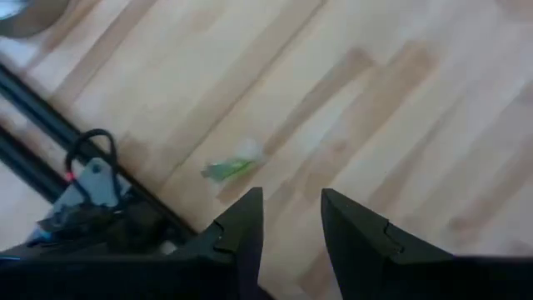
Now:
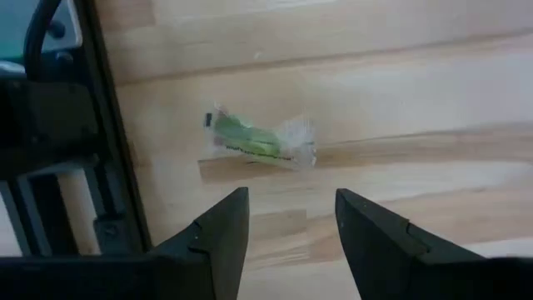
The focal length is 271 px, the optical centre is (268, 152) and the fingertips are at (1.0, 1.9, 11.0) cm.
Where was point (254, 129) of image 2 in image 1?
[227, 161]
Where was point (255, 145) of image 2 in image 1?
[233, 167]
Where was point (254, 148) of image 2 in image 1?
[233, 169]
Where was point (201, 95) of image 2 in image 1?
[196, 163]
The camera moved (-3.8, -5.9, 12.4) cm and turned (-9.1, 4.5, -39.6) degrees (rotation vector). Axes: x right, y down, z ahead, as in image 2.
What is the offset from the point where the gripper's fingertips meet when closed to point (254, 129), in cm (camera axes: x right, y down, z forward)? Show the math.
Same point in image 1: (227, 161)
Lens distortion: small
Without the rotation = (227, 161) rotated by (9.1, -4.5, 39.6) degrees = (224, 85)
Parallax in y = 85 - 129 = -44 px
Pixels from centre = 85 - 152 = -67 px
Depth = (focal length * move down - pixels from centre * move ahead) / parallax = (271 * (-5.9) - (-67) * 12.4) / (-44) = (-1598.9 - (-830.8)) / (-44) = -768.1 / (-44) = 17.5 cm
Right of the camera = (x - centre x) * depth / focal length = (254 - 268) * 17.5 / 271 = -0.9 cm
Down from the camera = (y - centre y) * depth / focal length = (129 - 152) * 17.5 / 271 = -1.5 cm
Offset = (right, down, depth) - fingertips = (-0.9, -1.5, 17.5) - (1.0, 1.9, 11.0) = (-1.9, -3.4, 6.5) cm
Between the fingers? no
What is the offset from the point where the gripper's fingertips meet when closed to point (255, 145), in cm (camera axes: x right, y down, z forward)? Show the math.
Same point in image 1: (233, 167)
Lens distortion: small
Without the rotation = (233, 167) rotated by (9.1, -4.5, 39.6) degrees = (225, 93)
Parallax in y = 93 - 145 = -52 px
Pixels from centre = 93 - 152 = -59 px
Depth = (focal length * move down - pixels from centre * move ahead) / parallax = (271 * (-5.9) - (-59) * 12.4) / (-52) = (-1598.9 - (-731.6)) / (-52) = -867.3 / (-52) = 16.7 cm
Right of the camera = (x - centre x) * depth / focal length = (255 - 268) * 16.7 / 271 = -0.8 cm
Down from the camera = (y - centre y) * depth / focal length = (145 - 152) * 16.7 / 271 = -0.4 cm
Offset = (right, down, depth) - fingertips = (-0.8, -0.4, 16.7) - (1.0, 1.9, 11.0) = (-1.8, -2.3, 5.7) cm
Between the fingers? no
